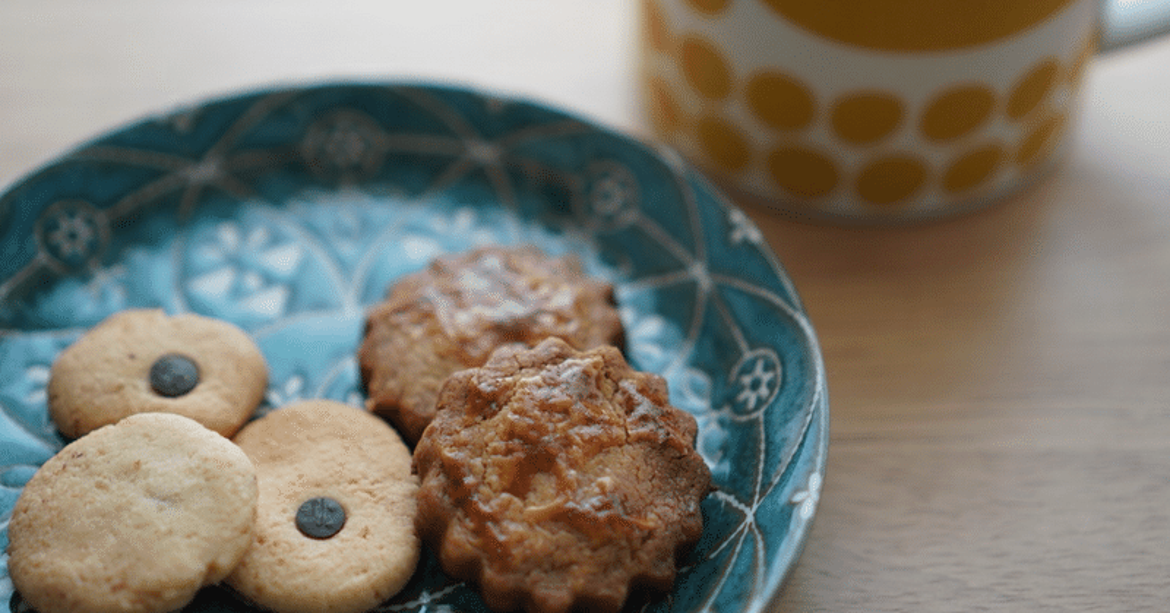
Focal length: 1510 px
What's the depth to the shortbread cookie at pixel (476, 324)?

roughly 30.2 cm

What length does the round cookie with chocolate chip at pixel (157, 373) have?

roughly 4.2 cm

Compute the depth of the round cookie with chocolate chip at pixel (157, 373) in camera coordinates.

roughly 29.4 cm

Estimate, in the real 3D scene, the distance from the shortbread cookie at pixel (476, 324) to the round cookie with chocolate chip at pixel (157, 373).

roughly 6.3 cm

